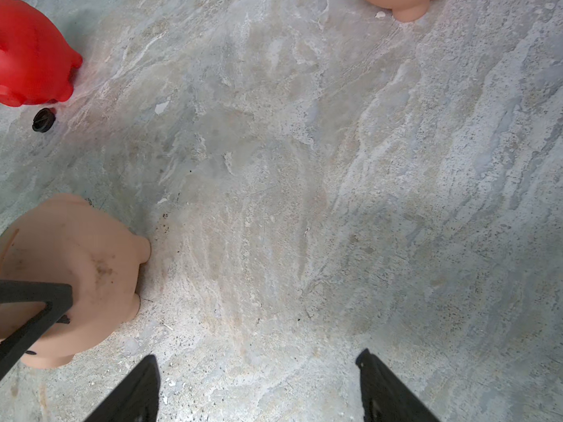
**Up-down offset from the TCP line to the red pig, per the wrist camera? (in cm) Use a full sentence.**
To line the gripper up with the red pig in its own frame, it must move 10.2 centimetres up.

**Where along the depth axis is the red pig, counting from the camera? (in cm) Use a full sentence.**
The estimated depth of the red pig from the camera is 32.0 centimetres.

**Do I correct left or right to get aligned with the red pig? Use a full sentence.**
Relative to the end effector, the red pig falls on the left.

